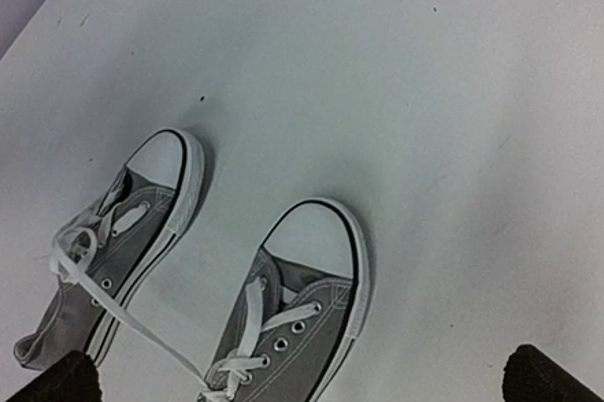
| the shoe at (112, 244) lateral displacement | 15.9cm left |
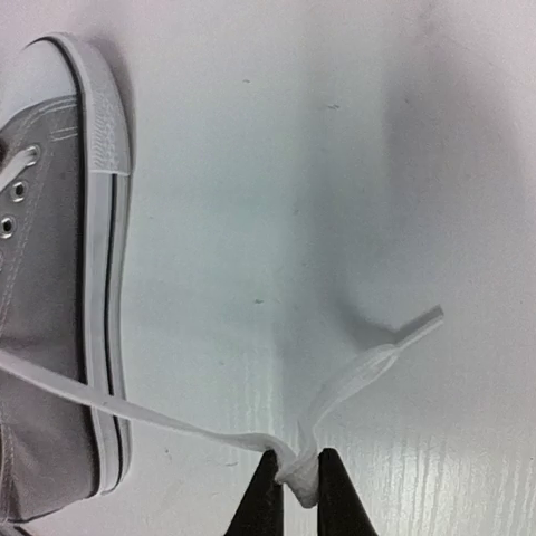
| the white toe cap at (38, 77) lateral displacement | 12.9cm left |
